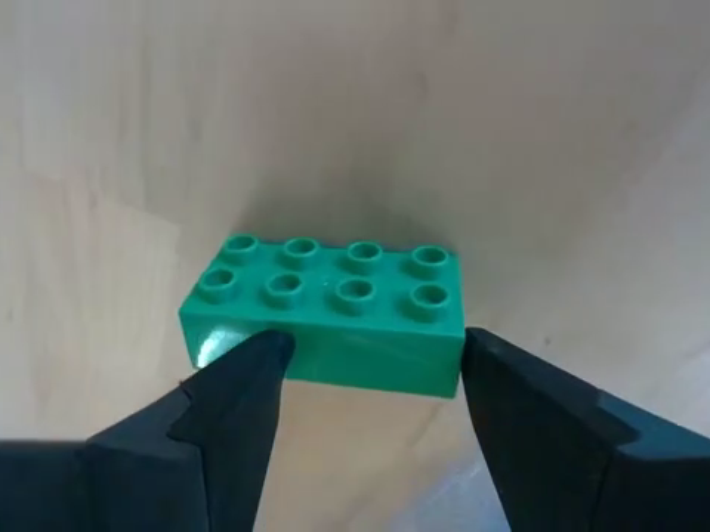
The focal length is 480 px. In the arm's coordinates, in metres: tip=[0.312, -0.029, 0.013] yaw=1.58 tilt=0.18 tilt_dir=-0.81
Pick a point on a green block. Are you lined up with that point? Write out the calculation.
Green block: at (330, 302)
Going straight down, the gripper lands at: (371, 353)
Gap right in the image ~ -0.010 m
Gap up in the image ~ 0.011 m
Image right, in the arm's axes = (cos(yaw), sin(yaw)) = (cos(1.58), sin(1.58)) = (-0.009, 1.000)
Image up, in the arm's axes = (-sin(yaw), cos(yaw)) = (-1.000, -0.009)
Move = gap right * image right + gap up * image up = -0.010 * (-0.009, 1.000) + 0.011 * (-1.000, -0.009) = (-0.011, -0.010) m
Goal = tip + move = (0.312, -0.029) + (-0.011, -0.010) = (0.301, -0.039) m
Length of the move = sqrt((-0.011)**2 + (-0.010)**2) = 0.015 m
Lined up (within 0.02 m)? 0.015 < 0.02, so yes
